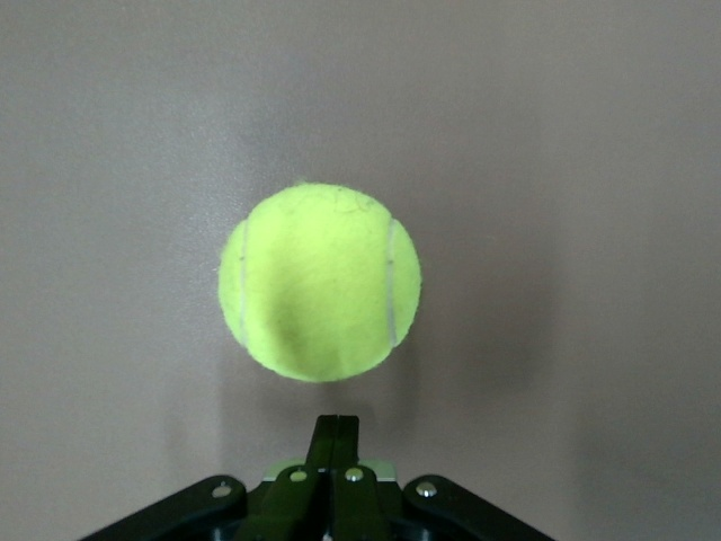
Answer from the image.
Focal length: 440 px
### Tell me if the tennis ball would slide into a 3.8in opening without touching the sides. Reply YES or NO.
YES

